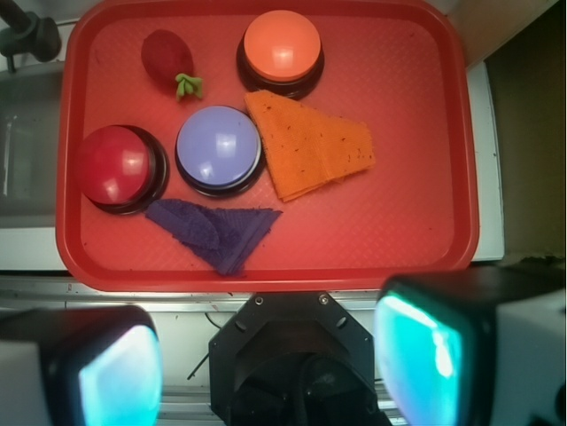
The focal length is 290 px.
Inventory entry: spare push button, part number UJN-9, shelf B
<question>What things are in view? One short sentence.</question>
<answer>There are red, orange and lilac buttons, an orange cloth, a purple cloth and a red plush with a green top on a red tray, with a gripper below.</answer>
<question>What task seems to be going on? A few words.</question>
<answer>picking or sorting objects on a tray</answer>
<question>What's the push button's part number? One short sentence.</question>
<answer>The part number is UJN-9.</answer>
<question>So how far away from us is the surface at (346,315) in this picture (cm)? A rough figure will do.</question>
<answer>29</answer>
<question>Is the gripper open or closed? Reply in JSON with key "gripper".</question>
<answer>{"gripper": "open"}</answer>
